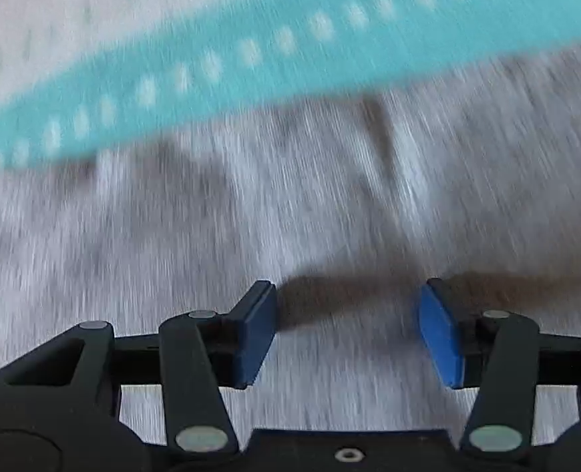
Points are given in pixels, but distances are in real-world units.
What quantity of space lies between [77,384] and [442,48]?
0.647ft

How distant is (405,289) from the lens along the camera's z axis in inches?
6.74

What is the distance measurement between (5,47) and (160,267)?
0.570ft

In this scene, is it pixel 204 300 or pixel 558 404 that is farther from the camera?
pixel 204 300

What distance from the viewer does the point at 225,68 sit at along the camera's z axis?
0.212 m

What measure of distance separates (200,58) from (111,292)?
0.110 metres

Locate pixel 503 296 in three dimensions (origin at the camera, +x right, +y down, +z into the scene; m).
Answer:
(0.074, 0.022, 0.165)

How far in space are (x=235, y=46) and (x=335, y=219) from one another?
0.096 meters

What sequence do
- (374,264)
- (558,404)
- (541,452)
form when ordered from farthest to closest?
1. (374,264)
2. (558,404)
3. (541,452)

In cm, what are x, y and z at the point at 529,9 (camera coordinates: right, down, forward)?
(11.7, -11.2, 21.0)

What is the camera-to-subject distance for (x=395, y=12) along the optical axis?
0.215 metres

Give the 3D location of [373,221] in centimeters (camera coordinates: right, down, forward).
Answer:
(3.0, -0.5, 18.1)

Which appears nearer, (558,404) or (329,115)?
(558,404)

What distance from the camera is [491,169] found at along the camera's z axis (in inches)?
7.21

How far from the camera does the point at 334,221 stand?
0.602ft

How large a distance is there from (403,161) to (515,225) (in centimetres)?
5.0

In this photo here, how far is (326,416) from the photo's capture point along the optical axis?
16.0 centimetres

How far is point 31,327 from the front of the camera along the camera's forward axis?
0.597 feet

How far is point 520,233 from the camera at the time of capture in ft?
0.565

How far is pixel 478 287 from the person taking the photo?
167 millimetres

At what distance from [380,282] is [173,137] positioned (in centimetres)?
10.1

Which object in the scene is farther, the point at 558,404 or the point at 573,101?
the point at 573,101

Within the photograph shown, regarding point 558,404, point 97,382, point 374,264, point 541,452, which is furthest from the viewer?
point 374,264
